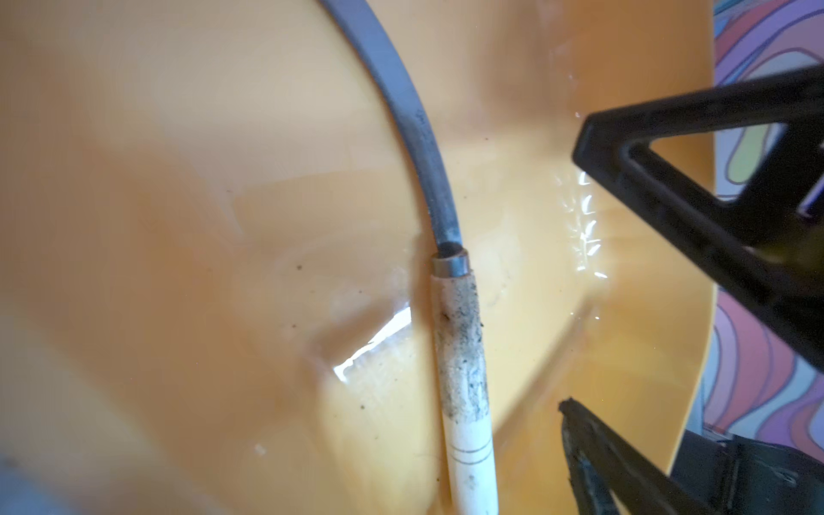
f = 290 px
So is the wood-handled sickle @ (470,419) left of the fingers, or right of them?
right
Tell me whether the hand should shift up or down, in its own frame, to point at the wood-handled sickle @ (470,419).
down
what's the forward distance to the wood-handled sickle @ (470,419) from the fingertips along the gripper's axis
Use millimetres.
25 mm
